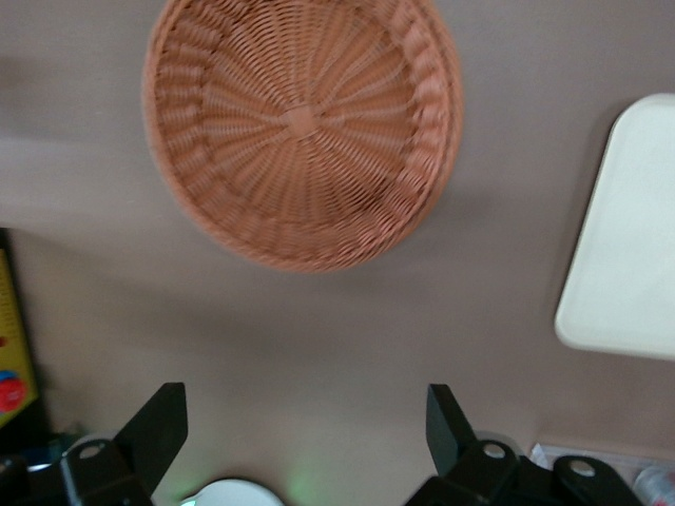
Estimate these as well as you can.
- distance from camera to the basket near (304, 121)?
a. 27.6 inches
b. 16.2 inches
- b. 16.2 inches
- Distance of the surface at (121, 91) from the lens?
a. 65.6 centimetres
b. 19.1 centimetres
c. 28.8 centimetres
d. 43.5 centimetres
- d. 43.5 centimetres
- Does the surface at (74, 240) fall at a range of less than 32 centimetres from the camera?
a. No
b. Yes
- a. No
